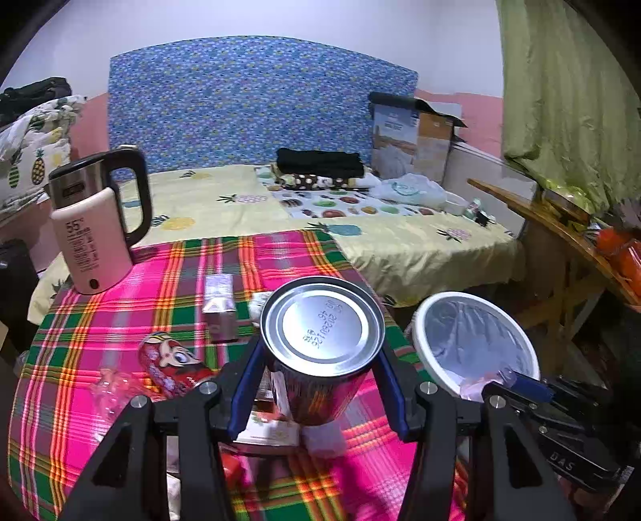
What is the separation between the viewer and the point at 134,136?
0.915 metres

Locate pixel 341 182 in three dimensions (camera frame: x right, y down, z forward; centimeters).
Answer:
(11.8, -44.6, 111.3)

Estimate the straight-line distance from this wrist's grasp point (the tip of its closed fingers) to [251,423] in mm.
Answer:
109

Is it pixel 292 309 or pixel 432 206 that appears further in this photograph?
pixel 432 206

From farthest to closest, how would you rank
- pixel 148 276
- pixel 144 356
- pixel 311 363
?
pixel 148 276 > pixel 144 356 > pixel 311 363

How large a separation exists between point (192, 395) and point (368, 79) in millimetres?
1704

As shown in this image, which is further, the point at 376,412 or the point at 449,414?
the point at 376,412

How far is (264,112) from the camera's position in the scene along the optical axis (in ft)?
3.693

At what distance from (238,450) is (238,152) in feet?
4.593

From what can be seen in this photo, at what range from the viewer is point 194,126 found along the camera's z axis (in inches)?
40.87

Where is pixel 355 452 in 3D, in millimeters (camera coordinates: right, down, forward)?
(36, 163, 185)

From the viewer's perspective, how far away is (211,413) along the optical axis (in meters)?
0.066

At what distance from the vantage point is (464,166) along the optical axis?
115.3 centimetres

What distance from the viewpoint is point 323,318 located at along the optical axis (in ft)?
0.319

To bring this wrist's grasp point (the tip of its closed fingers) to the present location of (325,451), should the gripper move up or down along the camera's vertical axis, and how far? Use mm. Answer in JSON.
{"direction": "down", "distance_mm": 107}

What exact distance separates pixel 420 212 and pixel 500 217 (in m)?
0.507

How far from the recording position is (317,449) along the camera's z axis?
16.3 cm

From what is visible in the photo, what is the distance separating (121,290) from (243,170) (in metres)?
1.073

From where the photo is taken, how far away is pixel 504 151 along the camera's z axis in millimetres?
816

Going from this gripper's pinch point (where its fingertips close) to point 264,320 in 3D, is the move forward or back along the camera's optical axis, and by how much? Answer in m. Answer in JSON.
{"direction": "back", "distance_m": 0.036}

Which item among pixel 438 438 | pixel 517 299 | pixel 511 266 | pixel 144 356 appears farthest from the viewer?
pixel 517 299

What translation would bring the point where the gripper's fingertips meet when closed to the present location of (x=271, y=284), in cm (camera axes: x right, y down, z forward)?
(-6.9, -2.3, 24.1)

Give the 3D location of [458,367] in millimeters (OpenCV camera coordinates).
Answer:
(290, 186, 423)

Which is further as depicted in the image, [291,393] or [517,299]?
[517,299]

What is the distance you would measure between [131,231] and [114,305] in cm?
48.2

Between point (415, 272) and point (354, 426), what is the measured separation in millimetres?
594

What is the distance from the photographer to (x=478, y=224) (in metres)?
1.020
